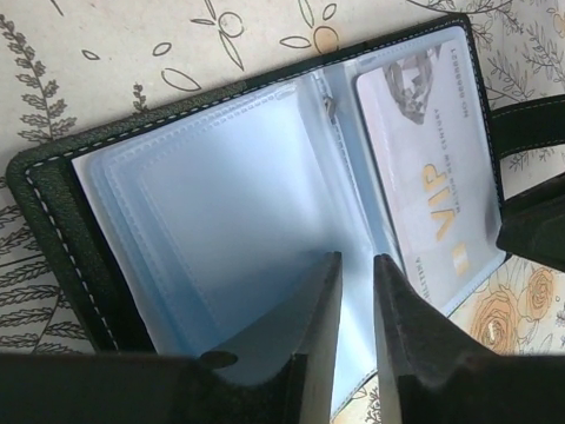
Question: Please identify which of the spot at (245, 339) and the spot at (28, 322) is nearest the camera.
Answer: the spot at (245, 339)

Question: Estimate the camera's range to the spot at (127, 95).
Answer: about 12.0 cm

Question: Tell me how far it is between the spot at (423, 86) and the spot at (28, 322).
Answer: about 12.3 cm

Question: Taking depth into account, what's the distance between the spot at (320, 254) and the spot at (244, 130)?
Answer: about 4.1 cm

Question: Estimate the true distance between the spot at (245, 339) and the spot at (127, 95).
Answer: about 6.4 cm

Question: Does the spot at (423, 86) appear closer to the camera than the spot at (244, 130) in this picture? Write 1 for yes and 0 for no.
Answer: 0

